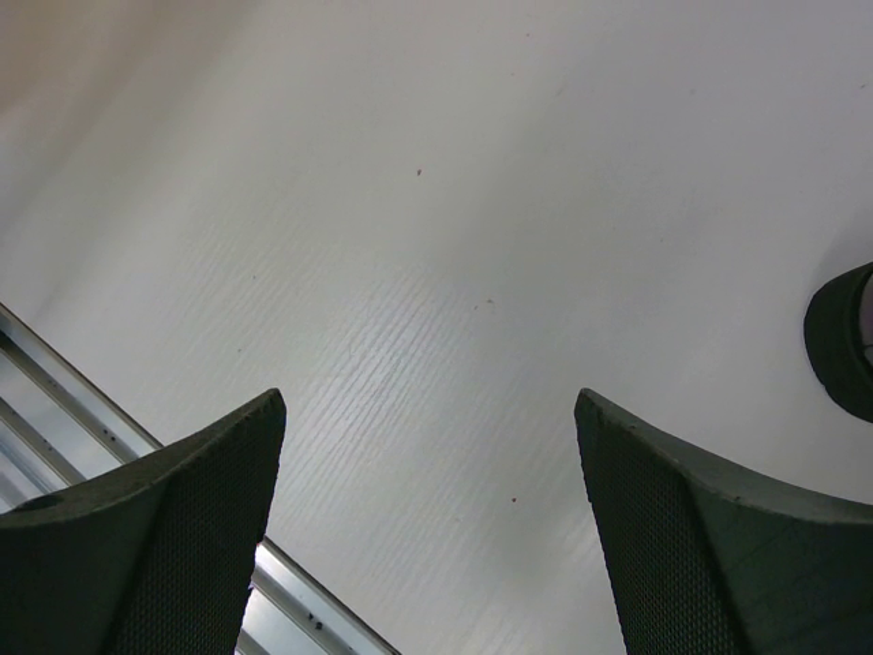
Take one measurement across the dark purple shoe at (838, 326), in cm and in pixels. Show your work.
Physical size ≈ 5.5 cm
Edge pixels: (838, 277), (838, 403)
Size in the image = 403 − 277 = 126 px
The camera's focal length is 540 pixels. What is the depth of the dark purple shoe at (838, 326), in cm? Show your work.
Distance = focal length × physical size / size in the image = 540 × 5.5 / 126 = 23.6 cm
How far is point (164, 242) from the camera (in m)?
0.316
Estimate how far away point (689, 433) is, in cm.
24.5
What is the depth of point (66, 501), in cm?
7.7
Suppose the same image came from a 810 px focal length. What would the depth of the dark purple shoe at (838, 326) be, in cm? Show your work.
Distance = focal length × physical size / size in the image = 810 × 5.5 / 126 = 35.4 cm
